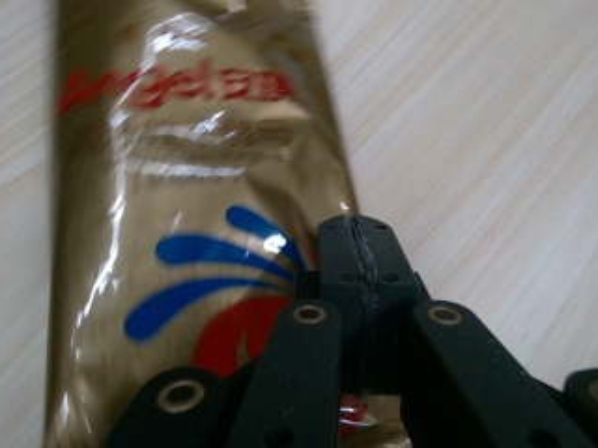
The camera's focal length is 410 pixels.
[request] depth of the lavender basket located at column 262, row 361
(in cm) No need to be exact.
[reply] Not in this picture.
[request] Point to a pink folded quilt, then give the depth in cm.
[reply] Not in the image.
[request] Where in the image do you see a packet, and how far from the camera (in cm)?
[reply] column 191, row 232, 11cm
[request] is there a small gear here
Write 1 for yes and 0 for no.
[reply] 0
